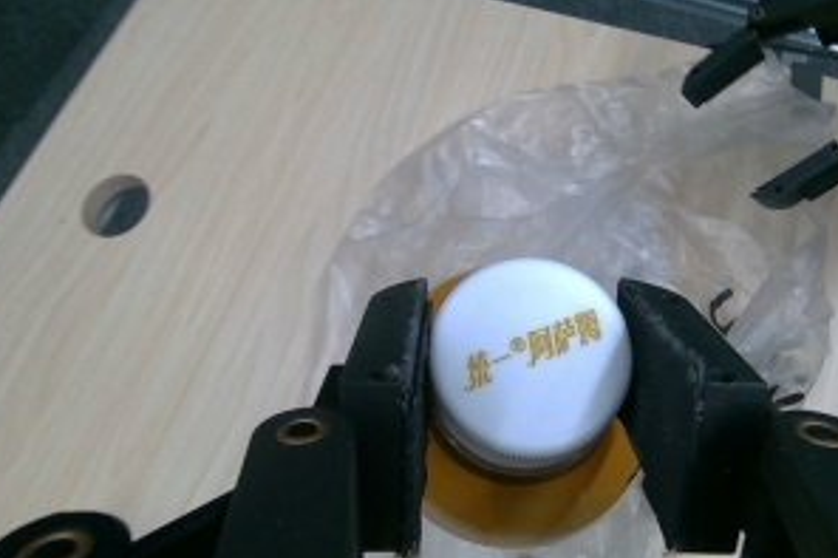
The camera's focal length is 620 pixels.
Q1. For a two-finger grasp, how wide is the white cap at (530, 358)?
A1. 0.030 m

